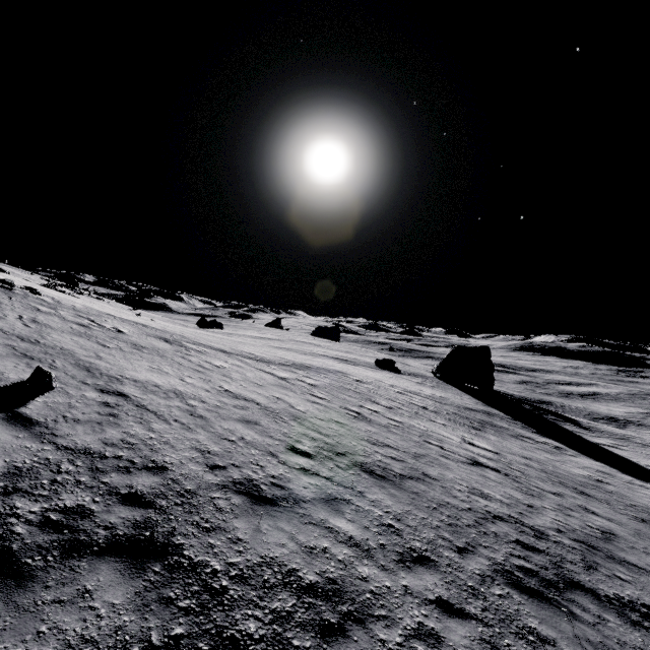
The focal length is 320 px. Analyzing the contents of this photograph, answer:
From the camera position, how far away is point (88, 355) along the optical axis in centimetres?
1218

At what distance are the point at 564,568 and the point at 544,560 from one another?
1.42 ft

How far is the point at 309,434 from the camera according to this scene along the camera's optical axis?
444 inches

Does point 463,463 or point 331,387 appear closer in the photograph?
point 463,463

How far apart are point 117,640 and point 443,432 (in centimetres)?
1601

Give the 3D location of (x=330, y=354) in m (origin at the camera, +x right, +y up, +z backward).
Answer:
(0.80, -4.29, -46.53)

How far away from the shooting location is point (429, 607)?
5.52 metres

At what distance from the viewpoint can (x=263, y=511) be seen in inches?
263

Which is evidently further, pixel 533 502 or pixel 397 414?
pixel 397 414

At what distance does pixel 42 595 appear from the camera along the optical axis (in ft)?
13.2

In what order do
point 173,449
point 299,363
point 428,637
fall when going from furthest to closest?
point 299,363
point 173,449
point 428,637

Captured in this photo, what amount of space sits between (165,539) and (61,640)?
1.71m

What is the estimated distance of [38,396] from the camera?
27.4 feet

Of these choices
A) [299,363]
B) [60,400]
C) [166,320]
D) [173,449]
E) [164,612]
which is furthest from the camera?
[166,320]

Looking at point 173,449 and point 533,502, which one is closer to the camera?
point 173,449

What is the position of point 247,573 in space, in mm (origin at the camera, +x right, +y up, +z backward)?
(-1233, -3940, -5156)

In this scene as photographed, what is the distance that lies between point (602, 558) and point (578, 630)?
417cm

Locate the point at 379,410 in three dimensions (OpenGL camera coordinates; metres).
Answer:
(2.93, -4.62, -17.50)

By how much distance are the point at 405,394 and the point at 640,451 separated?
20879mm

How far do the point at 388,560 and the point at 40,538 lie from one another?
581cm

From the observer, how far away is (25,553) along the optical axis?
175 inches

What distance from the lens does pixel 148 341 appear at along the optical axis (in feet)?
57.8

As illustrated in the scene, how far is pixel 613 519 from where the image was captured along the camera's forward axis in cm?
1208
